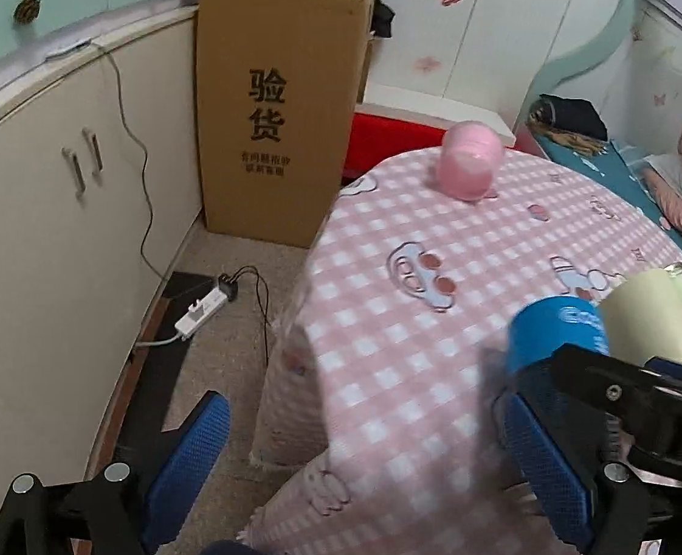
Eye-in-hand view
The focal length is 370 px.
How far away does the cardboard box near (284, 110) sit from the point where this was shot? Reply in plain English.
Answer: The distance between the lens and the cardboard box near (284, 110) is 94.4 centimeters.
The point at (669, 201) and the point at (312, 63): which is further from the camera? Reply in plain English.
Answer: Measured from the camera, the farther of the point at (669, 201) and the point at (312, 63) is the point at (669, 201).
depth of the point at (242, 67)
Reply in plain English.
Answer: Along the camera's viewing axis, the point at (242, 67) is 85.3 centimeters out.
